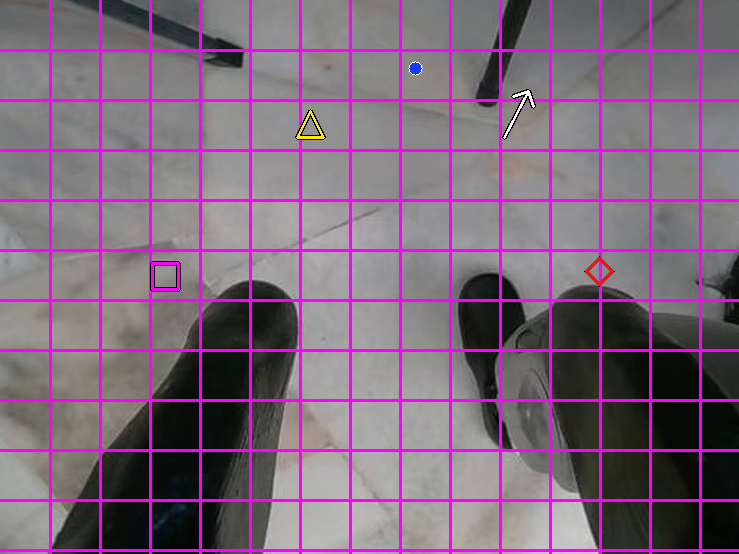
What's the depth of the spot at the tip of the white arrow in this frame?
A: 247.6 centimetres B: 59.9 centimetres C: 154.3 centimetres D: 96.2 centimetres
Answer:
B
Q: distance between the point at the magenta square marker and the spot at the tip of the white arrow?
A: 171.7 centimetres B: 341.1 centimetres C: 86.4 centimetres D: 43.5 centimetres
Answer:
D
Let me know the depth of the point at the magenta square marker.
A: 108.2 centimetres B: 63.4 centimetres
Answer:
B
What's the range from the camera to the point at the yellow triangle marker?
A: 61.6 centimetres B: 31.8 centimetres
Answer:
A
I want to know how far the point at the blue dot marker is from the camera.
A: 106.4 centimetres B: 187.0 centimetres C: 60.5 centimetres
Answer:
C
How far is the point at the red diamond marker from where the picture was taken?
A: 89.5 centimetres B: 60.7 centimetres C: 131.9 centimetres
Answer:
B
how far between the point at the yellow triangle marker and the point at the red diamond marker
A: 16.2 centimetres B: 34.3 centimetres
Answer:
B
